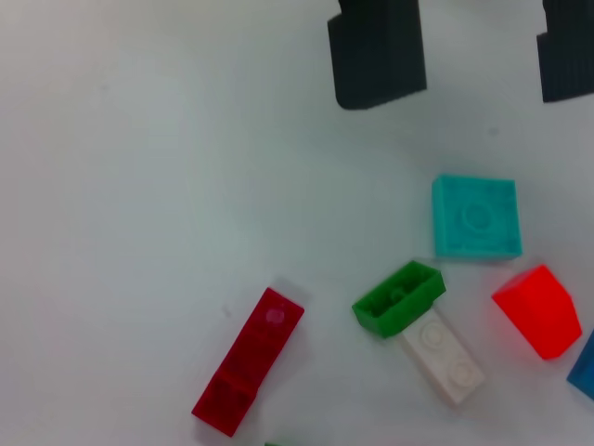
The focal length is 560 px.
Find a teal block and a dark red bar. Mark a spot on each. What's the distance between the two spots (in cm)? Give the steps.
Teal block: at (473, 216), depth ≈ 22.2 cm
Dark red bar: at (249, 360), depth ≈ 19.2 cm
Offset across the image ≈ 9.9 cm
Depth offset = 22.2 - 19.2 = 3.0 cm
Straight-line distance = sqrt(offset across the image^2 + depth offset^2) = sqrt(9.9^2 + 3.0^2) = 10.3 cm
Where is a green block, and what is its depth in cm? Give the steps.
Location: (399, 297)
Opposite edges: (364, 326), (438, 271)
Size in pixels = sqrt((438 - 364)^2 + (326 - 271)^2) = 92 px
Actual size ≈ 3.4 cm
Distance from the camera = focal length * actual size / size in pixels = 560 * 3.4 / 92 = 20.7 cm
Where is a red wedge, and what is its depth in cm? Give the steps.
Location: (538, 309)
Opposite edges: (519, 330), (567, 291)
Size in pixels = sqrt((567 - 519)^2 + (330 - 291)^2) = 62 px
Actual size ≈ 2.3 cm
Distance from the camera = focal length * actual size / size in pixels = 560 * 2.3 / 62 = 20.8 cm
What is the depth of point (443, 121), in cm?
24.6
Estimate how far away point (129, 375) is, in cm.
19.2
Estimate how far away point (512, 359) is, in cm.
21.8
